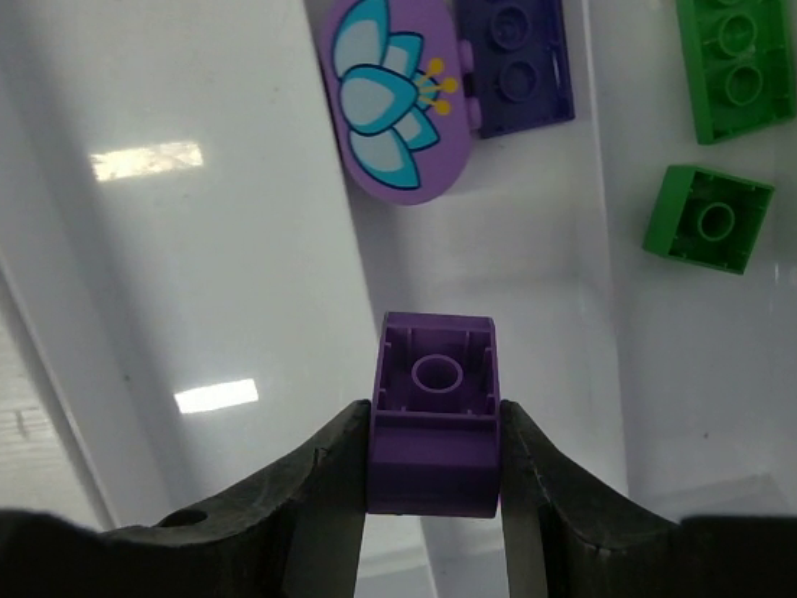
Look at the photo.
[request] If the robot picked up the dark green lego seen at (708, 217), which horizontal direction would it need to carry it to reach the purple brick seen at (435, 465)?
(a) left (b) right
[reply] a
[request] Can you tell me if the dark green lego seen at (708, 217) is too wide for a gripper that opens to 0.073 m?
(a) No (b) Yes
[reply] a
[request] With the purple brick seen at (435, 465) as the goal, is the required motion of the white container seen at (181, 237) to the left or to the right in the image?
(a) left (b) right
[reply] b
[request] quick one: in the image, would the purple brick seen at (435, 465) go down or up to get to the dark green lego seen at (708, 217)?
(a) down (b) up
[reply] b
[request] Imagine the robot picked up the purple brick seen at (435, 465) and placed it at the white container seen at (181, 237). Would it have moved the object closer to the camera or farther from the camera?
(a) farther (b) closer
[reply] a
[request] Is the dark green lego seen at (708, 217) closer to the camera than the purple brick seen at (435, 465)? Pick closer if so, farther if not.
(a) farther (b) closer
[reply] a
